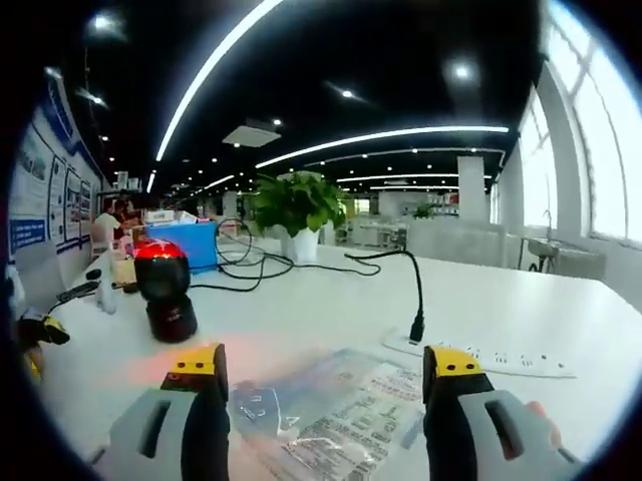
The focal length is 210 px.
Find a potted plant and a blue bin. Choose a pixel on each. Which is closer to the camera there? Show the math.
Potted plant: pixel (299, 202), depth: about 64.9 cm
Blue bin: pixel (195, 239), depth: about 52.2 cm
Depths: 52.2 < 64.9
Closer: blue bin
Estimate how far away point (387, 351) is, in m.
0.24
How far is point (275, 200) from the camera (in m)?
0.64
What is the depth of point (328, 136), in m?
4.01
